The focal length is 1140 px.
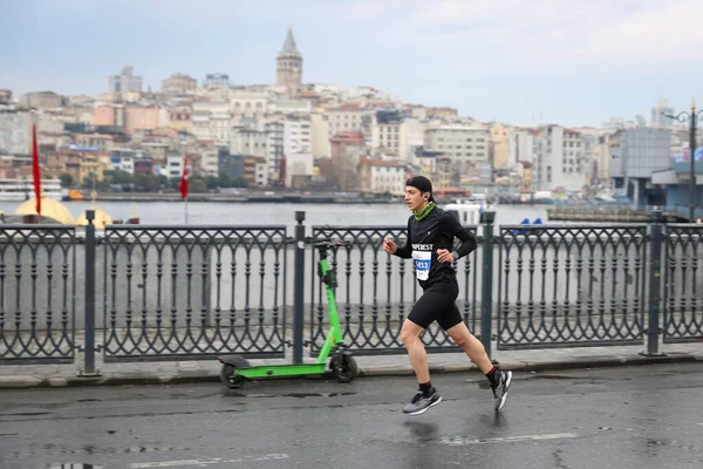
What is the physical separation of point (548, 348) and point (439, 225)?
3195 mm

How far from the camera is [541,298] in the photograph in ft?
35.4

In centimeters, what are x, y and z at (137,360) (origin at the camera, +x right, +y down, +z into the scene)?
(-189, 111, 1002)

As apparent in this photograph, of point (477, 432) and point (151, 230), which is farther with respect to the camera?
point (151, 230)

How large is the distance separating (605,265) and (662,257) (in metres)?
1.02

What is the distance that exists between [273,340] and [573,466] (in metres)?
4.19

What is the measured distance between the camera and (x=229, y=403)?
8695mm

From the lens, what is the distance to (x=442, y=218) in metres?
8.24

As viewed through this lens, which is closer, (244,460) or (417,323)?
(244,460)

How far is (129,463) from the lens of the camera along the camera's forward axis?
6727mm

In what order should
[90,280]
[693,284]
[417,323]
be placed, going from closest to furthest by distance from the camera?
[417,323]
[90,280]
[693,284]

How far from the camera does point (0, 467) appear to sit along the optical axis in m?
6.59

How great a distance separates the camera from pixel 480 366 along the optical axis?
8.47 meters

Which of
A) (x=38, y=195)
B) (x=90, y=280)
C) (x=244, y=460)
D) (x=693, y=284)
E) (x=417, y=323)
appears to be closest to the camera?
(x=244, y=460)

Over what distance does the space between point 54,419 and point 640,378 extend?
508 cm

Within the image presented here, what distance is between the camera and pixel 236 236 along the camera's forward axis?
10109 mm

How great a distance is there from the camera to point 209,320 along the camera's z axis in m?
10.4

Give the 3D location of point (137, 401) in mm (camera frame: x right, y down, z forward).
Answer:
(-1658, 1294, 8805)

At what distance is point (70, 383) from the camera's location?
9422 mm

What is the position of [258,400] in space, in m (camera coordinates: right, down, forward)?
(-0.73, 1.29, 8.85)

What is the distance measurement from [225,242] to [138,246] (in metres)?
0.87

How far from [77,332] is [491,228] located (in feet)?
14.4

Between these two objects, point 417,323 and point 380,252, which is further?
point 380,252
